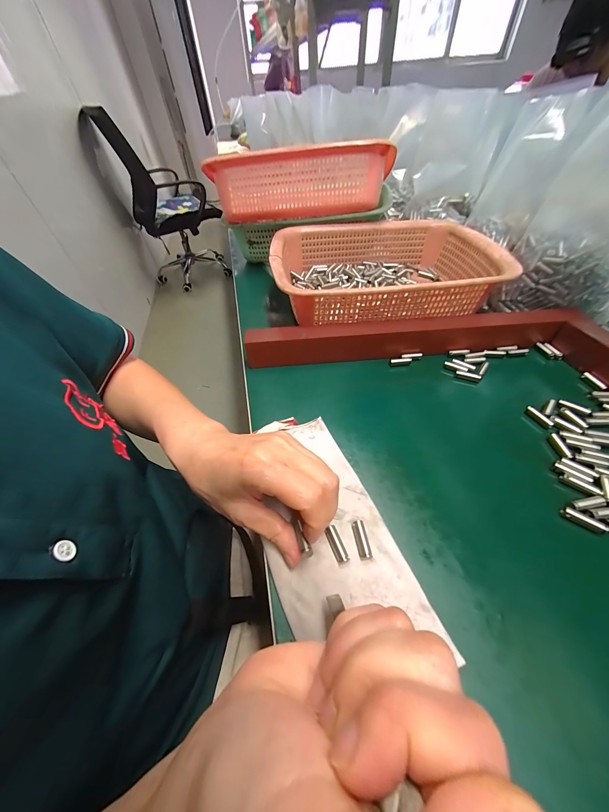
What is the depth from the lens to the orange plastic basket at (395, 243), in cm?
38.4
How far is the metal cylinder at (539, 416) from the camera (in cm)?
25.9
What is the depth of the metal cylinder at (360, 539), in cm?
19.1
